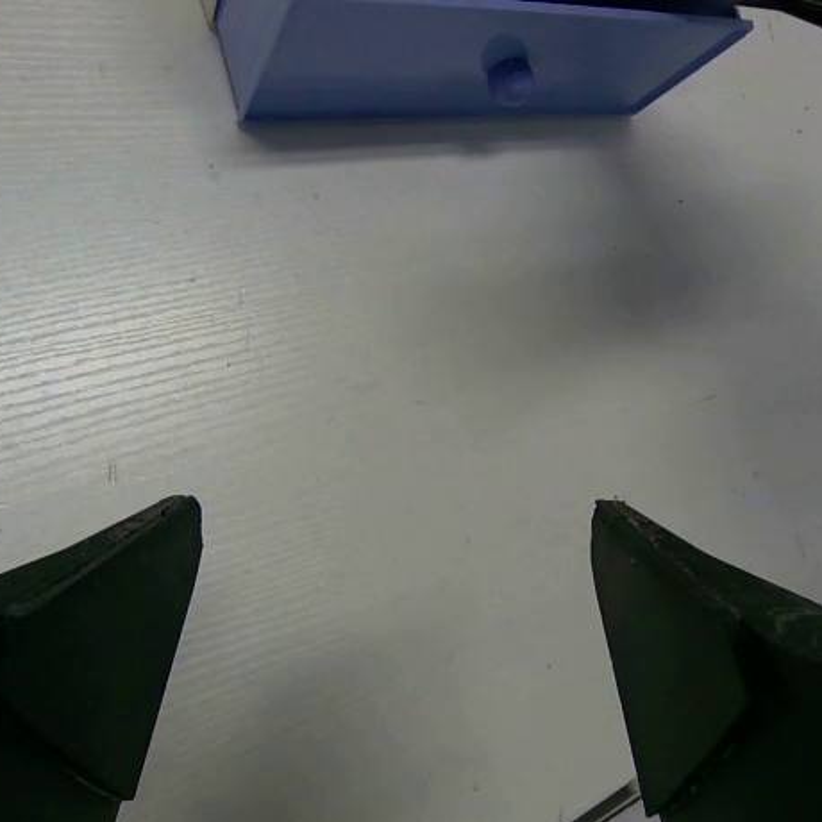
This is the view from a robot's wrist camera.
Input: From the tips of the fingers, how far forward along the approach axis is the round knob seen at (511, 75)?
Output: 21.9 cm from the fingertips.
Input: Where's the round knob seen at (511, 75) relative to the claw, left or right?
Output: Easy: right.
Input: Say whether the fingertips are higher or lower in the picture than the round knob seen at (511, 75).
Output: The fingertips are lower in the picture.
